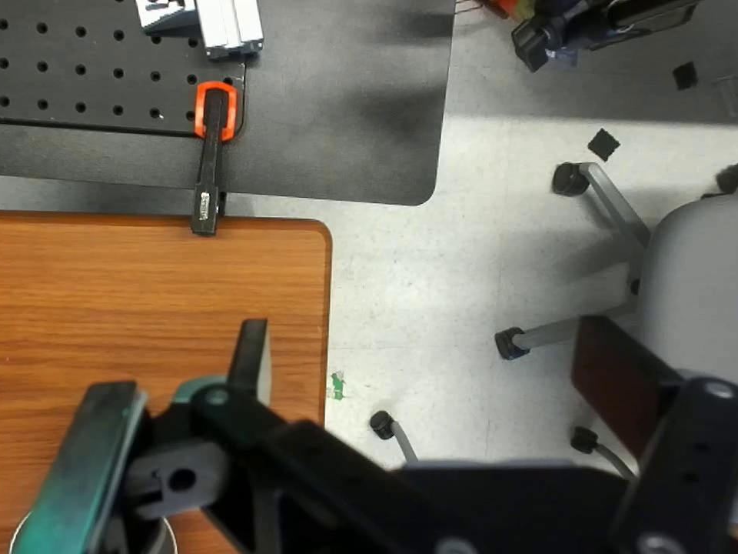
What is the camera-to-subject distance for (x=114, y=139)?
0.40 meters

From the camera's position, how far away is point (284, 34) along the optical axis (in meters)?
0.41

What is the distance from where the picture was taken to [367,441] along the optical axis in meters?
1.26

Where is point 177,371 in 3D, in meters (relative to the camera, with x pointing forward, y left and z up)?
(0.432, 0.150, -0.074)

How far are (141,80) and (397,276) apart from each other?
2.857 feet

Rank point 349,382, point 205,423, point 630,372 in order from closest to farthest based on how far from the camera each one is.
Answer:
point 205,423, point 630,372, point 349,382

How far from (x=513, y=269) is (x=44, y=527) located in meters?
1.24

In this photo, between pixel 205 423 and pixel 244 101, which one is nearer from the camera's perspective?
pixel 205 423

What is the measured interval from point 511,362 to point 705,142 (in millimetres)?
638

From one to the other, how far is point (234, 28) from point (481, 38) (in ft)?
2.99

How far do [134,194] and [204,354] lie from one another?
0.77m

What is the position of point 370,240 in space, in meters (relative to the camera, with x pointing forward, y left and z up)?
(1.194, -0.002, 0.077)

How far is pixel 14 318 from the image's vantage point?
1.310 ft

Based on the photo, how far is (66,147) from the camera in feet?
1.28

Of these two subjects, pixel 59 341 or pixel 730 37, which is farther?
pixel 730 37

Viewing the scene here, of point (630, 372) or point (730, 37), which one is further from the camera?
point (730, 37)

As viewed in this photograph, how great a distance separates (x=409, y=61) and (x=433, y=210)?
2.597ft

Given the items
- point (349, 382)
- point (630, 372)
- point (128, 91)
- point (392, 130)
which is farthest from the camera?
point (349, 382)

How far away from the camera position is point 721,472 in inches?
3.37

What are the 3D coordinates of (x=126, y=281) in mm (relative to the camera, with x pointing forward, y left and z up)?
(411, 182, -3)

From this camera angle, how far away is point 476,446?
132.0 centimetres

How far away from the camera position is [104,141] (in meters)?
0.40

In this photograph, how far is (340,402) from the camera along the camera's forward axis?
4.056ft
